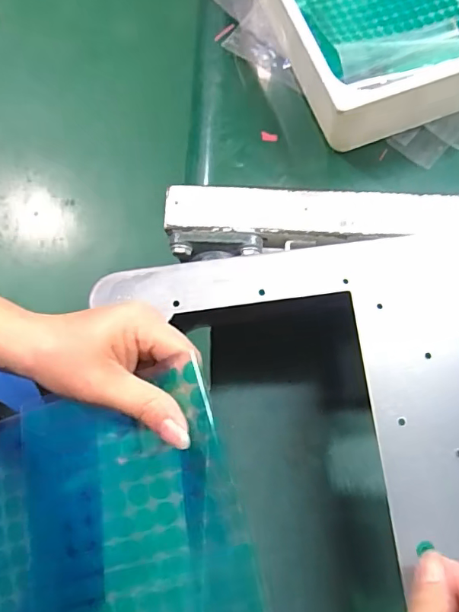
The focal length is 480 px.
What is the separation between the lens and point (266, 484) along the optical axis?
17.48 inches

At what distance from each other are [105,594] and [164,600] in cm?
3.3

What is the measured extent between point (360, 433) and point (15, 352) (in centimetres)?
29.8

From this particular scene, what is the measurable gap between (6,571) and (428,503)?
0.821 feet

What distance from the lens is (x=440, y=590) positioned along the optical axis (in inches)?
10.19

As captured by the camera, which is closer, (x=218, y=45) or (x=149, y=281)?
(x=149, y=281)

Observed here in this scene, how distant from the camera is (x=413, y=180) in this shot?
0.480m

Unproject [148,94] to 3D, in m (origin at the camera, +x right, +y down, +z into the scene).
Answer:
(-0.238, -0.650, 1.511)

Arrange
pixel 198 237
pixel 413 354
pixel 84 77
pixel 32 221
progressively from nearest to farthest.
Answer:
pixel 413 354
pixel 198 237
pixel 32 221
pixel 84 77

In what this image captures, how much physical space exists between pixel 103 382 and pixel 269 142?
34.5cm

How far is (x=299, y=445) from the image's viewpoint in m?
0.446

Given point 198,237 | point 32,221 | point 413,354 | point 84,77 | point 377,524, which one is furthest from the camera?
point 84,77

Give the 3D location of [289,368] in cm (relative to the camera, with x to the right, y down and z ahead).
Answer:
(5.9, 5.9, 45.5)

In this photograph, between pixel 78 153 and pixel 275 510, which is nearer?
pixel 275 510

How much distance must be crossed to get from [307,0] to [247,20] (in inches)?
2.73

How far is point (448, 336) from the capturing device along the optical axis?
0.323m

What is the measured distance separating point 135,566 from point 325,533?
223 mm

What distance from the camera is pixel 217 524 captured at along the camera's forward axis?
0.817 feet

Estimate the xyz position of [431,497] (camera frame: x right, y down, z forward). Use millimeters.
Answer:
(133, 124, 305)

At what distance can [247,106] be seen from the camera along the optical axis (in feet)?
1.701

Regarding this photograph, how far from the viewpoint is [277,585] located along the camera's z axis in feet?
1.396

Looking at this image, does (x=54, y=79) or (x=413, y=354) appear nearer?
(x=413, y=354)

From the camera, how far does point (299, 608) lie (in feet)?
1.376
